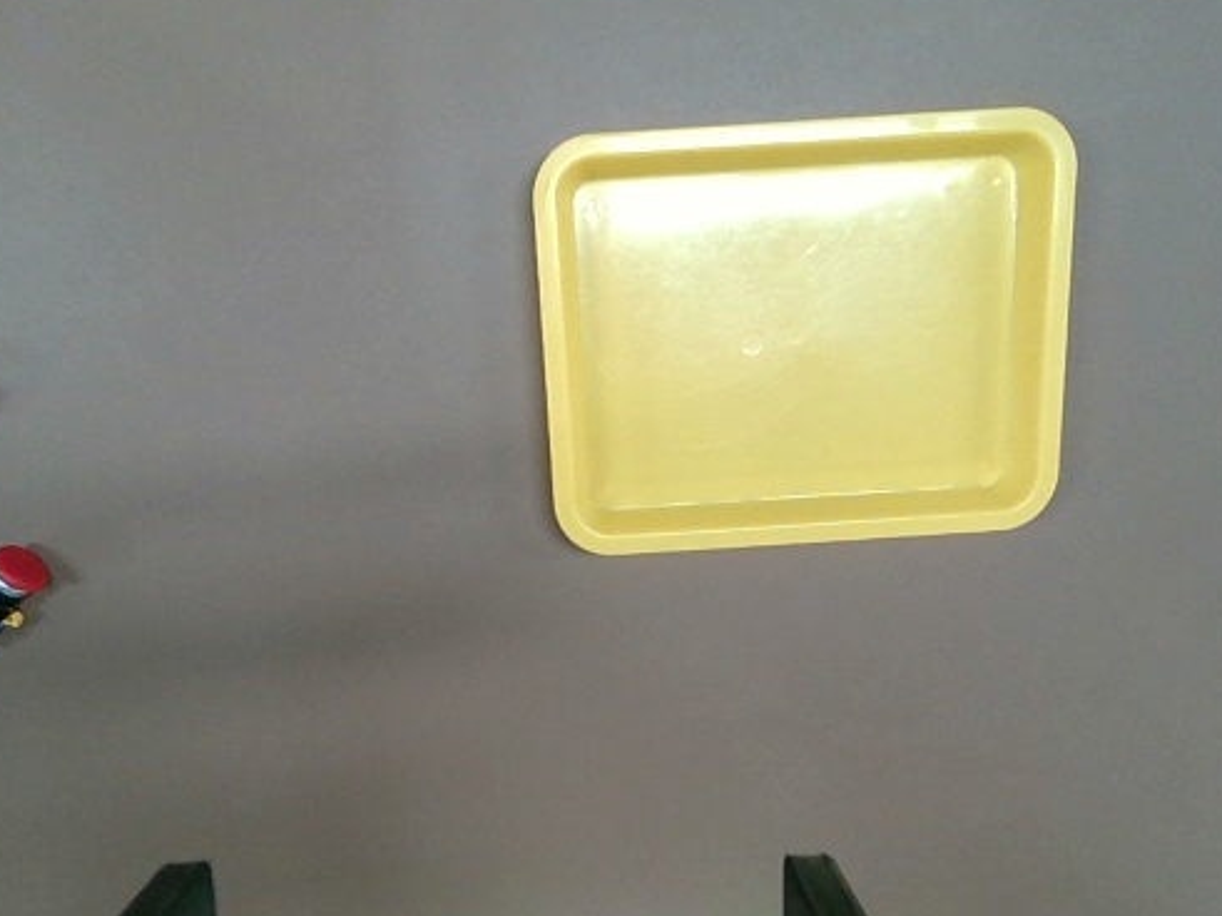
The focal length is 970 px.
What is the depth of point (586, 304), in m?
0.630
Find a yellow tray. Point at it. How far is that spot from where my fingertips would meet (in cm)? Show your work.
Where the fingertips would meet: pixel (502, 875), depth ≈ 16.4 cm
Yellow tray: pixel (556, 347), depth ≈ 61.0 cm
Ahead = object depth − fingertip depth = 61.0 − 16.4 = 44.6 cm
Right of the fingertips ≈ 0.5 cm
Down from the fingertips ≈ -17.2 cm
Straight-line distance = √(ahead² + right² + down²) = √(44.6² + 0.5² + (-17.2)²) = 47.8 cm
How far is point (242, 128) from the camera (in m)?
0.601
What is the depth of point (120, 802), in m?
0.714
